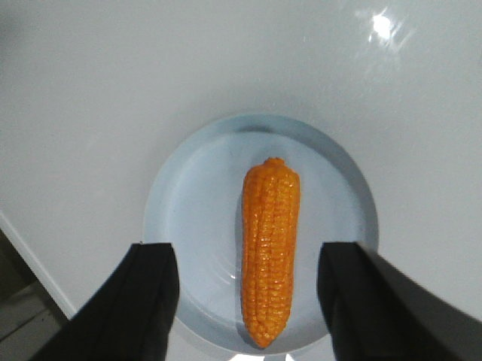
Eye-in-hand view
1. Does the corn fit in 0.6 inches of space side to side?
Nope.
2. Can u tell how long the corn is
Give it in inches. Reply in plain English.
Approximately 5.3 inches.
3. hey which is further back, the corn or the plate
Reply in plain English.
The plate is the more distant one.
